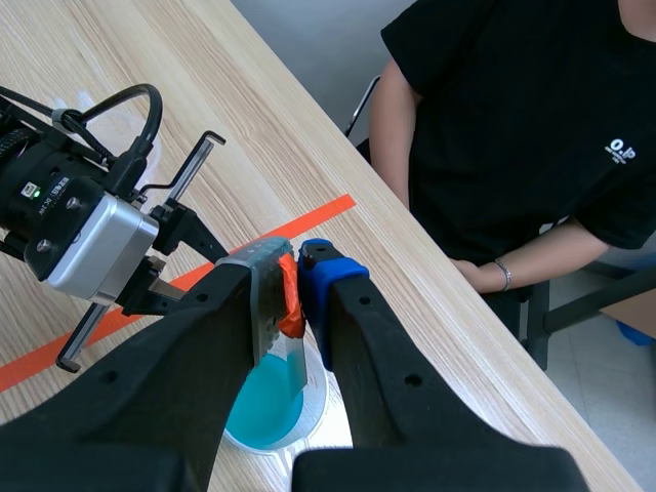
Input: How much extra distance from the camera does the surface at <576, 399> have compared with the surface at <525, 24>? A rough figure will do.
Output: 83 cm
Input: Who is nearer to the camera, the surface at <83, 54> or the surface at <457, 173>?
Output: The surface at <83, 54>
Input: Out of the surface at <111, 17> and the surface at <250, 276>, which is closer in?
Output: The surface at <250, 276>
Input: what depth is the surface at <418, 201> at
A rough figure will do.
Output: 73 cm
